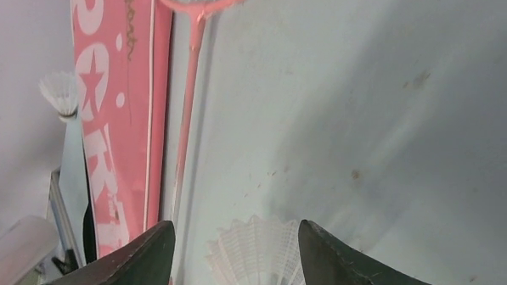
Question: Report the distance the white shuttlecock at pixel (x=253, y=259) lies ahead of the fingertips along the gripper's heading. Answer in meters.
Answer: 0.016 meters.

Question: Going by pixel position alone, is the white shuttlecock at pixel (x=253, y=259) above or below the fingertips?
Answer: Below.

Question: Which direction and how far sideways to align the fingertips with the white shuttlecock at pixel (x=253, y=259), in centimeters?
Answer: Right 1.0 centimeters.

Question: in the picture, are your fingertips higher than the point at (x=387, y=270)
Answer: Yes.

